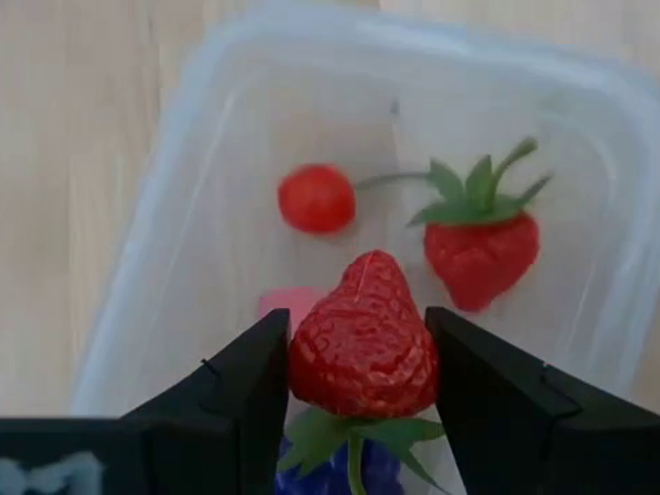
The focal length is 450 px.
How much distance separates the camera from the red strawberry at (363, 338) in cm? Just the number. 8.4
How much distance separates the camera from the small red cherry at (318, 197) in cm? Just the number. 14.0
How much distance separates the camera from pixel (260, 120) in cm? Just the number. 17.2
